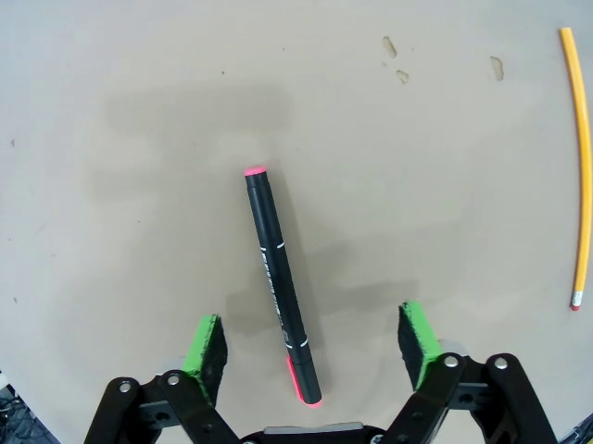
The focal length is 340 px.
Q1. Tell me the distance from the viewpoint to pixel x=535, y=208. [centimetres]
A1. 15.4cm.

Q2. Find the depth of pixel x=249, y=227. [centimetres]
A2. 14.7cm.

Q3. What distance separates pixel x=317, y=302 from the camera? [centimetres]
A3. 16.0cm.

